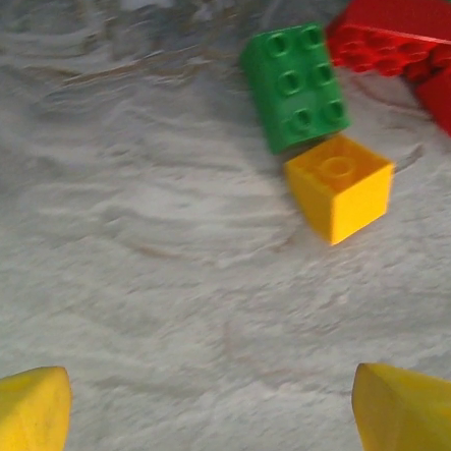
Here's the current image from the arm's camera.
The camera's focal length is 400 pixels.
[request] Judging by the camera image, is 'the gripper is not to the left of the orange lego seen at (340,181)' true or false? Answer in JSON.
[reply] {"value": "false"}
[request] In pixel coordinates where y counts downward from the top row, which of the green brick seen at (286,64) or the orange lego seen at (340,181) has the smaller y value? Answer in JSON.
[reply] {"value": "the green brick"}
